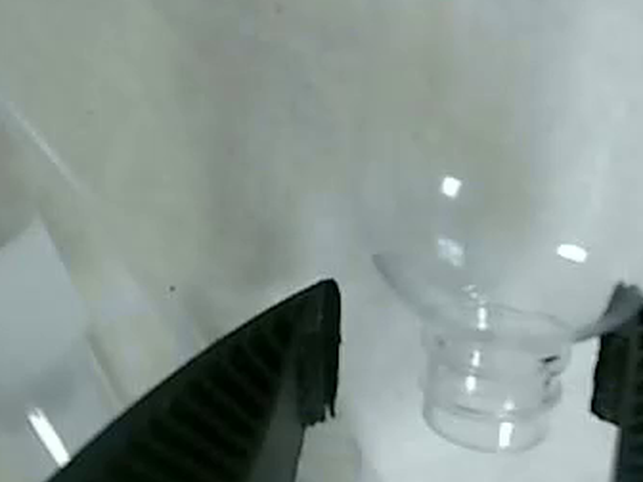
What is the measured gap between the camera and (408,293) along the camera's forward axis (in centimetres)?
14.1

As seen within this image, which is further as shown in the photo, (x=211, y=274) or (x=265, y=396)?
(x=211, y=274)

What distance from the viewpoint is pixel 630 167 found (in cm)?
14.3

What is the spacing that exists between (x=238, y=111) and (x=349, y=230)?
0.084ft

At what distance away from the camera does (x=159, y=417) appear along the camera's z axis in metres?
0.106

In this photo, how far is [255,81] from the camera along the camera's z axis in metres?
0.130

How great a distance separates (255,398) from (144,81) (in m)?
0.050

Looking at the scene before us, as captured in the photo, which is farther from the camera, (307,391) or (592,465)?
(592,465)

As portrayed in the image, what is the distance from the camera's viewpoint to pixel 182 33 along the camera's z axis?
0.127 metres

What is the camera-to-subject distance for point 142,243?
0.134m

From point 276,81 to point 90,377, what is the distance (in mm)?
54

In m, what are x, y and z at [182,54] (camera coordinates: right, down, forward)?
(-0.020, -0.027, 0.128)

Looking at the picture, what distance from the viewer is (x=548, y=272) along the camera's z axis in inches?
5.63

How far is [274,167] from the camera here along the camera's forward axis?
134 mm

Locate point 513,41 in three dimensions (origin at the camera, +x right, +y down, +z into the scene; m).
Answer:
(0.031, -0.032, 0.137)

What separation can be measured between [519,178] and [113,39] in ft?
0.219

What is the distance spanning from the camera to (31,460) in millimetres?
141

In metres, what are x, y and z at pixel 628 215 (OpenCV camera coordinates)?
(0.053, -0.004, 0.144)

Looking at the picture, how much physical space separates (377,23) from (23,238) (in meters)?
0.060

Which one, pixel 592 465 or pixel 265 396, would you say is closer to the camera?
pixel 265 396

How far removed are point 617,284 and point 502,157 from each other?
0.030 metres
